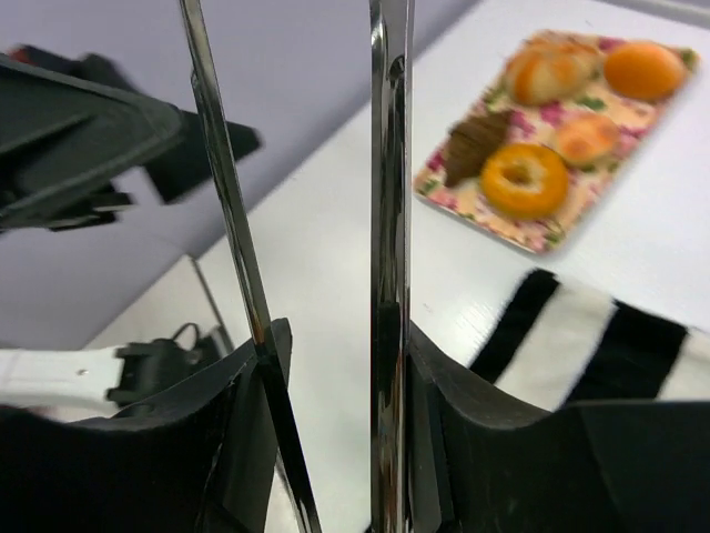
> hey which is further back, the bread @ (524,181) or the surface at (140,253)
the surface at (140,253)
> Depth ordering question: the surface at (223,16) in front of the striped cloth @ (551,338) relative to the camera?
no
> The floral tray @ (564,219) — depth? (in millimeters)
471 millimeters
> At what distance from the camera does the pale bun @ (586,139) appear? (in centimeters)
46.1 centimeters
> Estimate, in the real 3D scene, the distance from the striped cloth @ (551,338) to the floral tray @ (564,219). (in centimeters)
13.7 centimeters
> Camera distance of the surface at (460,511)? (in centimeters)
6.1 centimeters
